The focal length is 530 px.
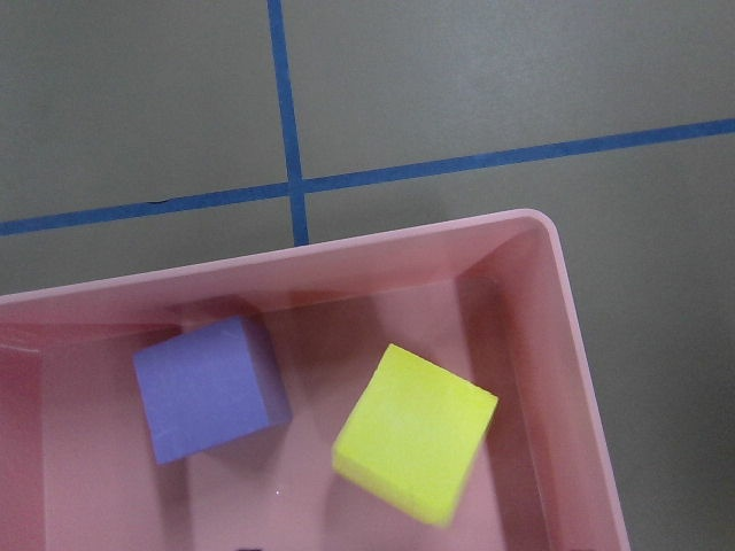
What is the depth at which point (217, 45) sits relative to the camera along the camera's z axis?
0.39 meters

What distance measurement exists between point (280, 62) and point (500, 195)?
184 millimetres

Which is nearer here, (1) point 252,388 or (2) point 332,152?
(1) point 252,388

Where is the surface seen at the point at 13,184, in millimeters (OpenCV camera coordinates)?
(-256, -64, 381)

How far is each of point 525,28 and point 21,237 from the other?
0.39 meters

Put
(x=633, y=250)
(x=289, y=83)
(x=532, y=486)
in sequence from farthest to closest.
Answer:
1. (x=289, y=83)
2. (x=633, y=250)
3. (x=532, y=486)

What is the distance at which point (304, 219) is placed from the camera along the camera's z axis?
1.181ft

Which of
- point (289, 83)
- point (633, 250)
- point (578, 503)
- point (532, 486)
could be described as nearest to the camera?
point (578, 503)

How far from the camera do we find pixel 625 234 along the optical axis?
343 mm

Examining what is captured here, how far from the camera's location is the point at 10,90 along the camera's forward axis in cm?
39.6

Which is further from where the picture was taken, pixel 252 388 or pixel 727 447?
pixel 727 447

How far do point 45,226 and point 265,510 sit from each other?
247mm

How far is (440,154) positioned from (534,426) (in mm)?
185

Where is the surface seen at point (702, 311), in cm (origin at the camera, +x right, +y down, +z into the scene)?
(21.0, 2.4, 33.1)

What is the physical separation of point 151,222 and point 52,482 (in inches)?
6.99

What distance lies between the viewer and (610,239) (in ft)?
1.13

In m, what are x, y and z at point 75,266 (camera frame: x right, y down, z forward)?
(-0.202, -0.005, 0.365)

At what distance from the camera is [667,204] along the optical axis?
345 mm

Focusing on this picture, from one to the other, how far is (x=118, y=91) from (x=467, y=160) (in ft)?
0.85

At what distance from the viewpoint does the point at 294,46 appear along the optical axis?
386 mm

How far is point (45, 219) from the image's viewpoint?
0.37m

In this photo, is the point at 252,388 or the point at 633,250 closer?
the point at 252,388

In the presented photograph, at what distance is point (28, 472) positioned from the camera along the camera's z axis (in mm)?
321
